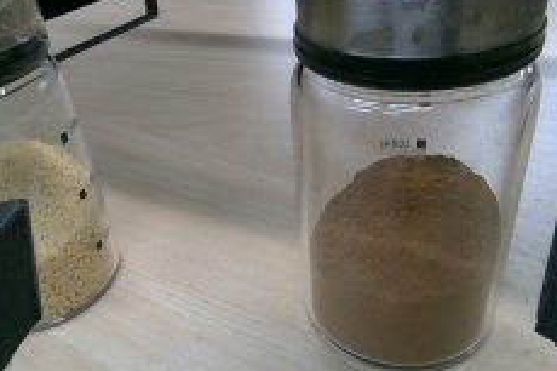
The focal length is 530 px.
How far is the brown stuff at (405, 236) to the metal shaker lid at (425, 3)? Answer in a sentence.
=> I get 2.2 inches.
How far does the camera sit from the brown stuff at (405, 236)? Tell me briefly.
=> Somewhere near 5.0 inches.
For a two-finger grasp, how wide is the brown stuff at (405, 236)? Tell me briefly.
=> Approximately 1.9 inches.
